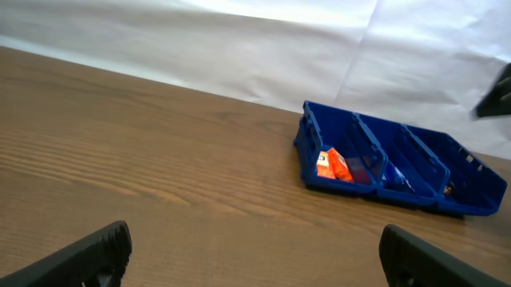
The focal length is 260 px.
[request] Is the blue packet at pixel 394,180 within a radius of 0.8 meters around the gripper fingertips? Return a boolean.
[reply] True
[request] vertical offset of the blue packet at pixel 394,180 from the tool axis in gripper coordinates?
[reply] 0.150 meters down
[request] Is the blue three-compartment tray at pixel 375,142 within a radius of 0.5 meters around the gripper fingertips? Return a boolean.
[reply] True
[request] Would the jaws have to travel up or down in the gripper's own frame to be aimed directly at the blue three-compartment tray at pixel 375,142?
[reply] Down
